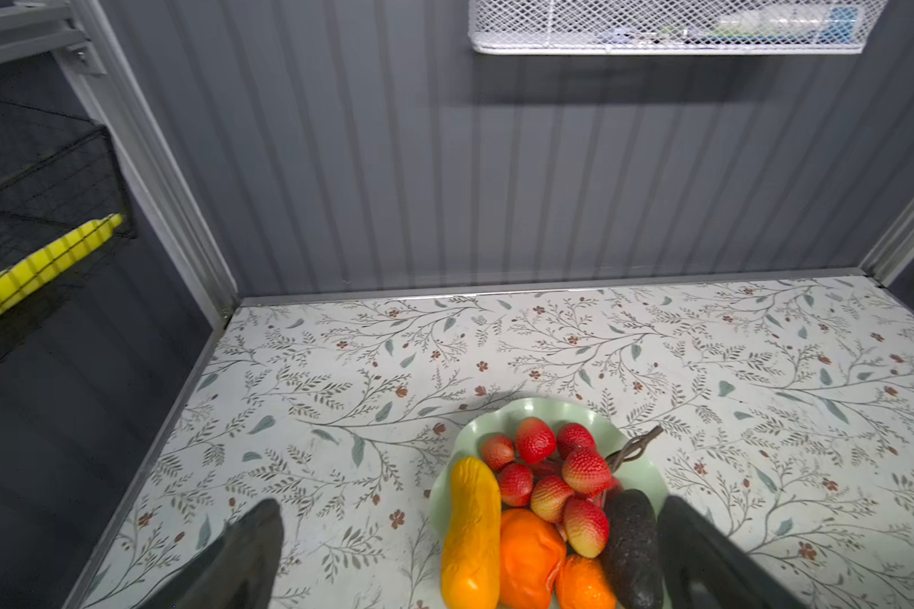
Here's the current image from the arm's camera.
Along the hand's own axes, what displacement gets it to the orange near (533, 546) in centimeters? Right by 5.6 cm / down by 22.3 cm / forward by 13.4 cm
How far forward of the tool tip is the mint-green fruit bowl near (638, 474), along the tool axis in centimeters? Roughly 20.4 cm
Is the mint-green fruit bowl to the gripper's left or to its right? Right
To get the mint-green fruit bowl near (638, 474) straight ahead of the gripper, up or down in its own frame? Down
